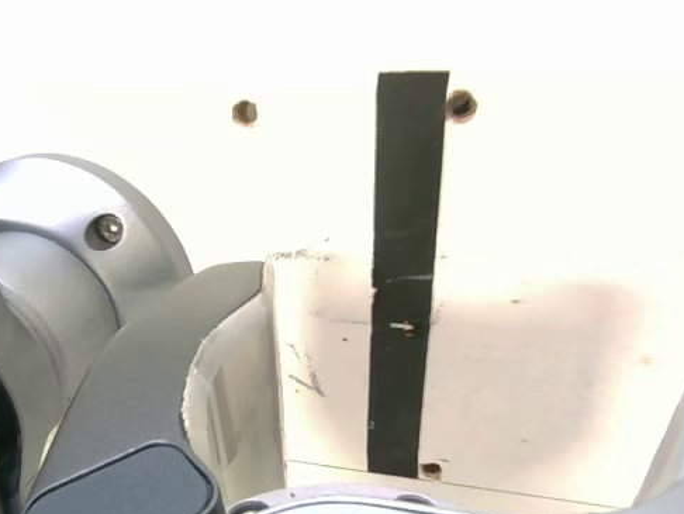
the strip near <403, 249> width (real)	0.020 m
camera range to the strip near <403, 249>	0.178 m
